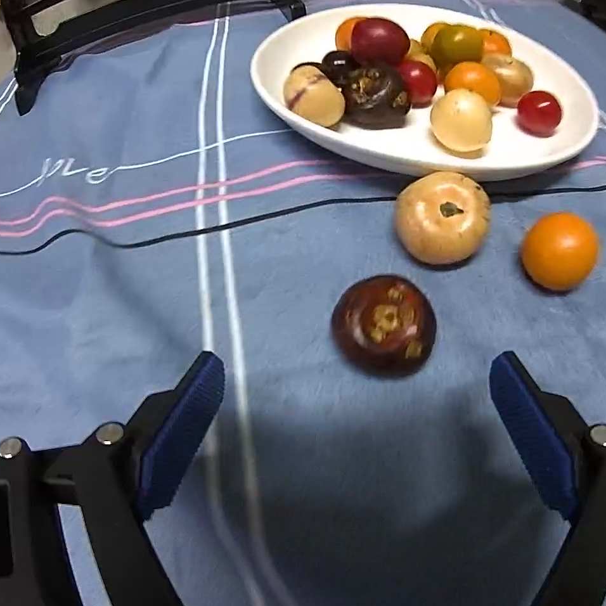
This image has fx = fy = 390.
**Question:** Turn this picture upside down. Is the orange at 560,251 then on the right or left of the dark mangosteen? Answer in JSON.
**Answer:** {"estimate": "left"}

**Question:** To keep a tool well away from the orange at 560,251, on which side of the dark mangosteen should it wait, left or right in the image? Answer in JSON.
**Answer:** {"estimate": "left"}

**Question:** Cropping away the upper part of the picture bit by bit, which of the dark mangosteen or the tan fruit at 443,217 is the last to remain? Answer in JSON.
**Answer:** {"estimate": "the dark mangosteen"}

